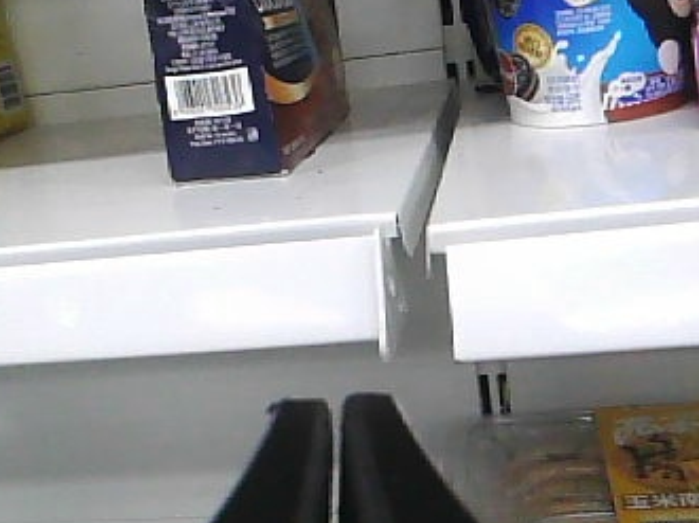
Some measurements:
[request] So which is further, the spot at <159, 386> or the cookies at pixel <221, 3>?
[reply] the spot at <159, 386>
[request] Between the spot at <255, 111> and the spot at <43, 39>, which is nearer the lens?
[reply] the spot at <255, 111>
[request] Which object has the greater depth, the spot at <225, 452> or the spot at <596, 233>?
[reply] the spot at <225, 452>
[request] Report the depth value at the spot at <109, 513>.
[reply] 0.738m
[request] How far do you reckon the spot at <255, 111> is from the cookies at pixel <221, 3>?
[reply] 0.038m
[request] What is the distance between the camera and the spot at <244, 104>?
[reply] 0.358m
